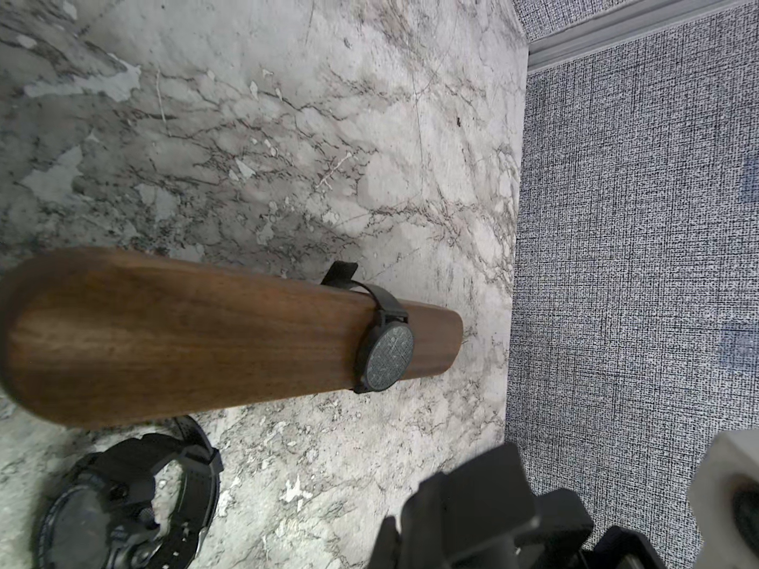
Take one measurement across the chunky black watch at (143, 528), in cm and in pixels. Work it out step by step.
Physical size ≈ 7.1 cm
Edge pixels: (65, 481), (192, 558)
Size in pixels = √((192 − 65)² + (558 − 481)²) = 149 px
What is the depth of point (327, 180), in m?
0.268
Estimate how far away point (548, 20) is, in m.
0.614
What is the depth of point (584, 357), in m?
0.654
